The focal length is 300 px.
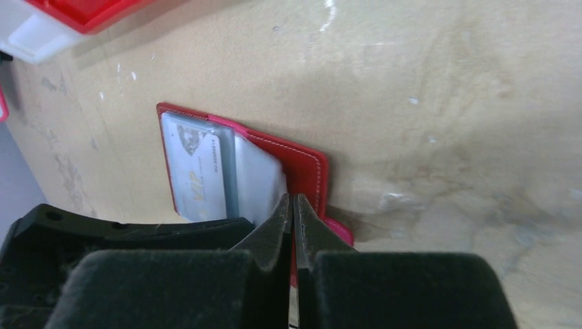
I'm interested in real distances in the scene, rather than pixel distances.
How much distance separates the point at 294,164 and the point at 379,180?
51 millimetres

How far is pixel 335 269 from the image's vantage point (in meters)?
0.032

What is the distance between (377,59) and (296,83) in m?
0.046

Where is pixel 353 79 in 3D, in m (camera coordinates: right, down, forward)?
(0.027, -0.043, 0.142)

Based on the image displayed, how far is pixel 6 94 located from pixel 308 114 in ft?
1.795

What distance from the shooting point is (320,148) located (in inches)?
6.64

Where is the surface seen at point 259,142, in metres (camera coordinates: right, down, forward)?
(-0.024, -0.017, 0.187)

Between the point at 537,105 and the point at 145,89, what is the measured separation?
25.4cm

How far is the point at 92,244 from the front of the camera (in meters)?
0.159

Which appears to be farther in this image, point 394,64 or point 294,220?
point 394,64

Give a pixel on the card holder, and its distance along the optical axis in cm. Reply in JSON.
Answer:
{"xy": [306, 166], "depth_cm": 17.2}

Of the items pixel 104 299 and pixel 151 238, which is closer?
pixel 104 299

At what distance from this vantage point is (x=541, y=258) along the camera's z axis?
12.6cm

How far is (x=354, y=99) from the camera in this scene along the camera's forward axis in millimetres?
146

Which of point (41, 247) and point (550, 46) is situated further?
point (41, 247)

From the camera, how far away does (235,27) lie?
0.169 meters

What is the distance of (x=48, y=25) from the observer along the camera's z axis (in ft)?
0.679

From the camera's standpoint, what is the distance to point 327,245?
0.083 metres
